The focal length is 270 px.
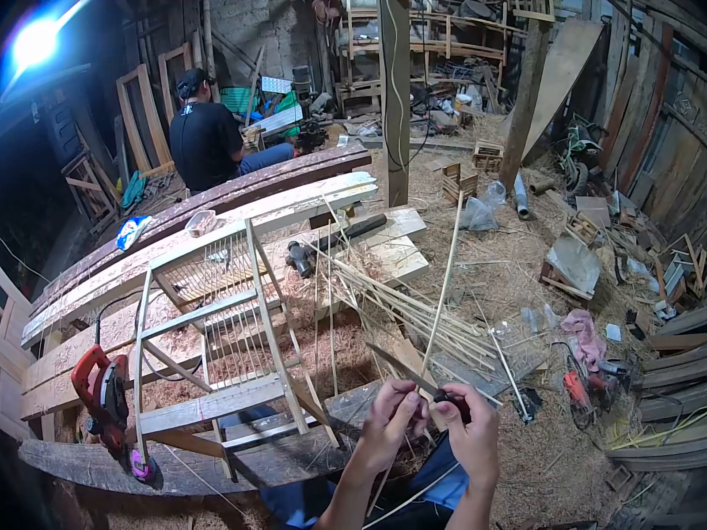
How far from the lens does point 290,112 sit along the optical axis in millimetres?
2261

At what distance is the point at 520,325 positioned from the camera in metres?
0.486

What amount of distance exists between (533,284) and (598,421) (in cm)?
79.2

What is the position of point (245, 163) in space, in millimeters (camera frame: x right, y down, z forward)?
(-648, -595, 1442)

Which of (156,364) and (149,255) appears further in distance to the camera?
(149,255)

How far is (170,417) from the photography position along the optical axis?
8.38 inches

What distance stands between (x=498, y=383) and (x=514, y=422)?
2.020ft

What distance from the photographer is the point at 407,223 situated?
721 millimetres

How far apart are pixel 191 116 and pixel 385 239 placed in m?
1.262

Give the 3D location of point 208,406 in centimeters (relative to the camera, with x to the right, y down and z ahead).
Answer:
(-15.7, 14.7, 22.9)

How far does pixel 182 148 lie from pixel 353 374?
4.678ft

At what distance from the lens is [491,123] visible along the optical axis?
87.92 inches

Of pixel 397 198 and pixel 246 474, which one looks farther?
pixel 397 198

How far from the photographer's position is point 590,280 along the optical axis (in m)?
0.955

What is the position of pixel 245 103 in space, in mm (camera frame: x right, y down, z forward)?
(-1376, -1983, 2730)

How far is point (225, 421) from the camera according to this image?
44.2cm

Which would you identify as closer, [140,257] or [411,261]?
[411,261]

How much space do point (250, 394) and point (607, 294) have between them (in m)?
1.840

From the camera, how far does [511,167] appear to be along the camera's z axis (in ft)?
4.689

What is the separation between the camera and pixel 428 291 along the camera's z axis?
1.203 metres

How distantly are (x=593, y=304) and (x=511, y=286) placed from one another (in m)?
0.531

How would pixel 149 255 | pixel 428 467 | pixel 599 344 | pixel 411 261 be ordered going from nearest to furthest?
pixel 428 467, pixel 411 261, pixel 149 255, pixel 599 344

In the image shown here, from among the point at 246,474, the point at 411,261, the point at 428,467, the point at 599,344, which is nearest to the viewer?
the point at 246,474
